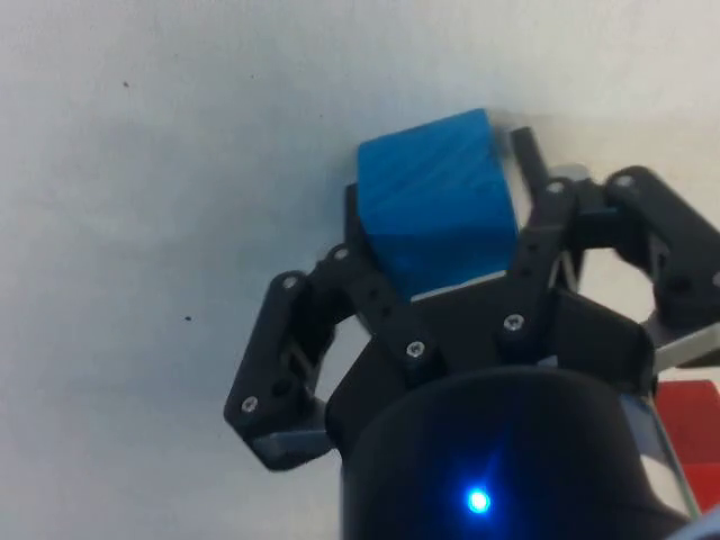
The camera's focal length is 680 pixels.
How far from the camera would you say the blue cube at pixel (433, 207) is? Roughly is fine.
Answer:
It's roughly 8 in from the lens.
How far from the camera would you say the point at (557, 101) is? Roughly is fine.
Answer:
It's roughly 10 in from the lens.
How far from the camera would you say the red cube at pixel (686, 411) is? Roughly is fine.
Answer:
It's roughly 13 in from the lens.
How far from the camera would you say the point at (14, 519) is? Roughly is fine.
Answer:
It's roughly 17 in from the lens.
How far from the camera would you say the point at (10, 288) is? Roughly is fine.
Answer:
It's roughly 12 in from the lens.
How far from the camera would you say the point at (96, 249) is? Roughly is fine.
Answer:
It's roughly 12 in from the lens.
